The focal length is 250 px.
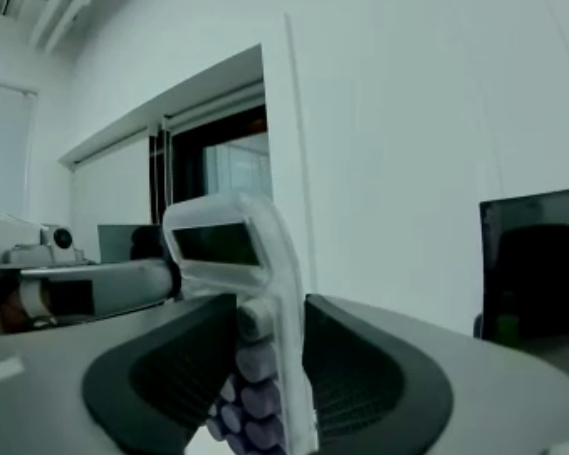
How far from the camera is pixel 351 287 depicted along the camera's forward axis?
65.5 centimetres

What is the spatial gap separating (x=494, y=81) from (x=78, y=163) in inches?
104.66

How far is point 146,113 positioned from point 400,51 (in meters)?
1.180

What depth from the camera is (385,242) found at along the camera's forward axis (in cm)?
60.8

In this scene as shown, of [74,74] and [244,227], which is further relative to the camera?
[74,74]

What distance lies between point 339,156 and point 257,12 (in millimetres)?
630

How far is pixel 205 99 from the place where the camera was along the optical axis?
40.68 inches

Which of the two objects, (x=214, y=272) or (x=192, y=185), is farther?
(x=192, y=185)

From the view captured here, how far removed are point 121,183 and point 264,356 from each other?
1.666 metres

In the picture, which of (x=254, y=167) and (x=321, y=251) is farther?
(x=254, y=167)

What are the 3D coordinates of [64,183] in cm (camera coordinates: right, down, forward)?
(-191.6, -31.0, 177.4)

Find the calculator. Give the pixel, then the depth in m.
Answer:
(239, 277), 0.108 m

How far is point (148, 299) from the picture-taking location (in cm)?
12.6

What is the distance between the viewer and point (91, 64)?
1.418 m

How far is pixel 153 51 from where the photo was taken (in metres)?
0.998

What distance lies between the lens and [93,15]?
1.529 meters

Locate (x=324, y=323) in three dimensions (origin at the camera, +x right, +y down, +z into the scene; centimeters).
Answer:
(1.5, 3.6, 9.5)

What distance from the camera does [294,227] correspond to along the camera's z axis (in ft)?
2.285
